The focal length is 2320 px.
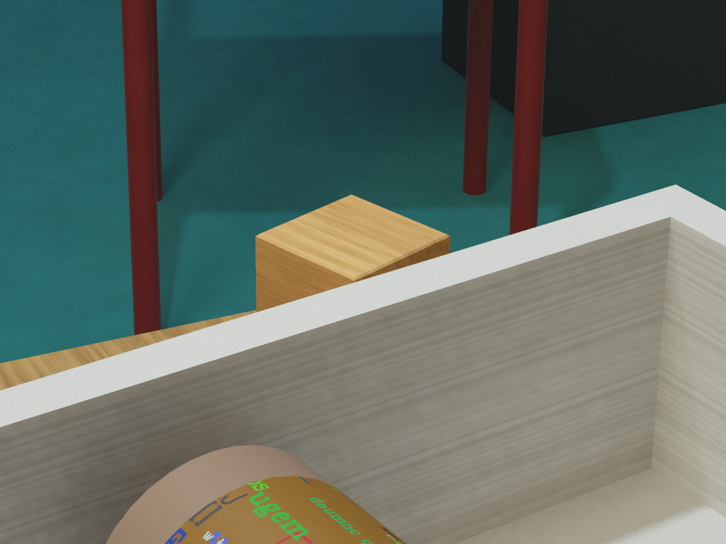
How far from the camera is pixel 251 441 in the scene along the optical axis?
515 millimetres

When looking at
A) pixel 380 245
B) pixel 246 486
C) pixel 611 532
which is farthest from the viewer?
pixel 380 245

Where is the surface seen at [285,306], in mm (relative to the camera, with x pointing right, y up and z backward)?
(-17, -8, -522)

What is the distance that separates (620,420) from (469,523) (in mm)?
49

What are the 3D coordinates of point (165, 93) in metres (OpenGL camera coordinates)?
(-0.254, 0.231, -2.988)

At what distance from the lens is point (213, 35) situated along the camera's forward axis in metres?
3.173

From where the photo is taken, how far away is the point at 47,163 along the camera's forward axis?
9.149 ft

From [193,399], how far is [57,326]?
1942mm

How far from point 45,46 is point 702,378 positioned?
2.629 m

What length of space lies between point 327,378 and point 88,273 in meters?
2.029

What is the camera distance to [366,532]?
46.2 cm

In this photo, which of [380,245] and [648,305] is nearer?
[648,305]

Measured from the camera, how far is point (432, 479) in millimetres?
553

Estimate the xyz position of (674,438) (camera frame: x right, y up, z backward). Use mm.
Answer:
(79, -42, -587)

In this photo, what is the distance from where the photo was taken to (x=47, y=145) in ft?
9.303

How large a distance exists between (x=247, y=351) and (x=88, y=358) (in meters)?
0.158

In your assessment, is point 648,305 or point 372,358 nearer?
point 372,358

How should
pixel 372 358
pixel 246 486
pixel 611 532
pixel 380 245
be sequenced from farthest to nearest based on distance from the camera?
pixel 380 245 > pixel 611 532 > pixel 372 358 > pixel 246 486

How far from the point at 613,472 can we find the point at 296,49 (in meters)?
2.565

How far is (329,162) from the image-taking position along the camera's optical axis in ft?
9.183

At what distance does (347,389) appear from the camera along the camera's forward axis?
526 mm

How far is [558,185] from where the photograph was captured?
274.7cm
